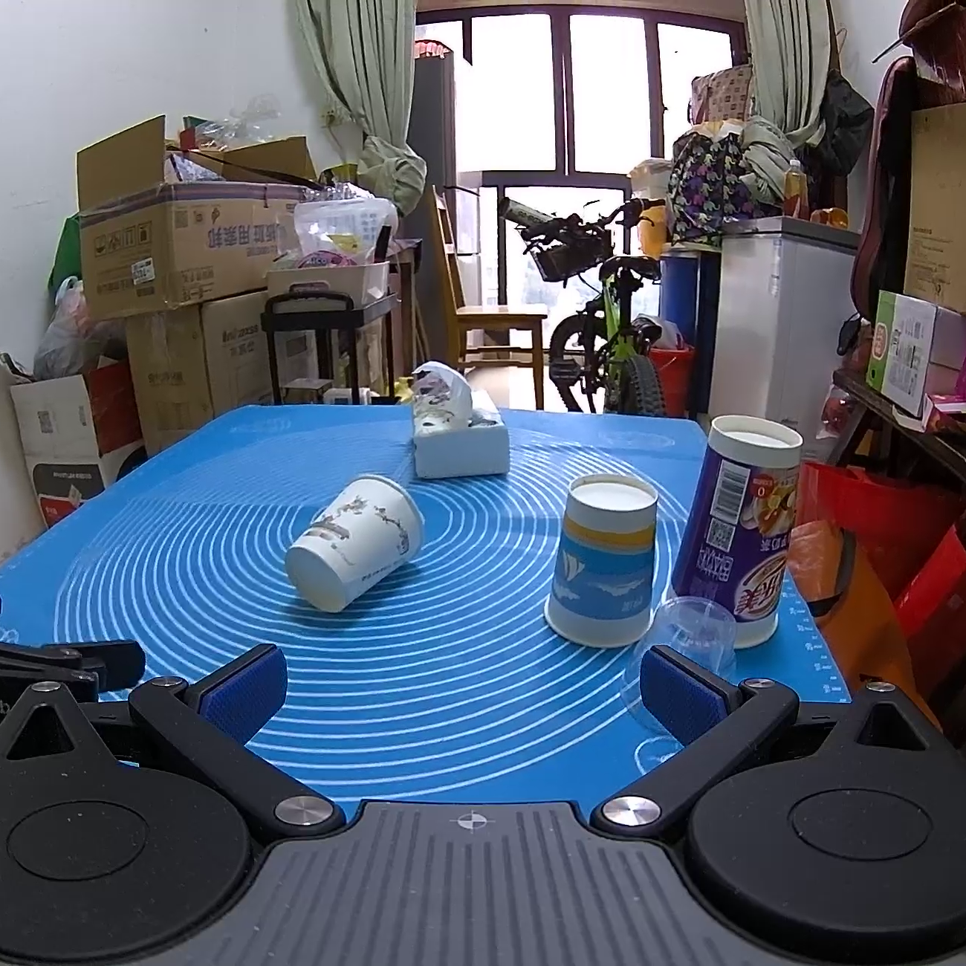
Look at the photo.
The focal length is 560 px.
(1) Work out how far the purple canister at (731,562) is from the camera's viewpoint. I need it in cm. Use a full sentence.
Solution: Measured from the camera, the purple canister at (731,562) is 26.9 centimetres away.
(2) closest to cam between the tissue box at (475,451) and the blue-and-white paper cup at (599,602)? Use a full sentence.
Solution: Comparing the tissue box at (475,451) and the blue-and-white paper cup at (599,602), the smaller distance from the camera belongs to the blue-and-white paper cup.
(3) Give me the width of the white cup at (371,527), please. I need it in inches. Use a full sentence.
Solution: For the white cup at (371,527), the width is 2.1 inches.
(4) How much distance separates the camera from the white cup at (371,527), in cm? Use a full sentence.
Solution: Looking through the camera, the white cup at (371,527) is about 32.3 centimetres away.
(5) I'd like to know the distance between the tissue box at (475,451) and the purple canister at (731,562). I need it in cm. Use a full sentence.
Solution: The 3D distance between the tissue box at (475,451) and the purple canister at (731,562) comes to 27.2 centimetres.
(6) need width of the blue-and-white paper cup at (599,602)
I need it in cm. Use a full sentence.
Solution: Edge to edge, the blue-and-white paper cup at (599,602) spans 5.2 centimetres.
